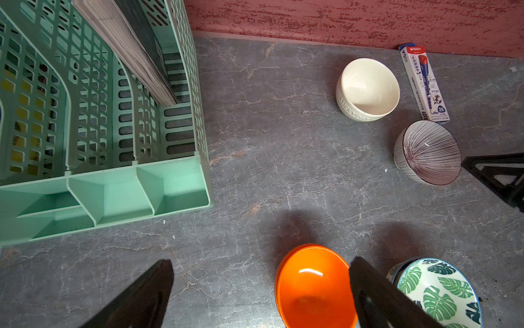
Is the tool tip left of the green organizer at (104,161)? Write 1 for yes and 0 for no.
0
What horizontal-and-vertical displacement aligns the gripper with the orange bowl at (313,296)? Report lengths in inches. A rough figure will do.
3 inches right and 8 inches down, roughly.
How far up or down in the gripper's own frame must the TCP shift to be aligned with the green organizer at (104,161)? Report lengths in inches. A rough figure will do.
Move 2 inches down.
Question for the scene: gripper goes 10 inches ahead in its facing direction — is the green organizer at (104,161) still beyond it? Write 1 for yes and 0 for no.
0
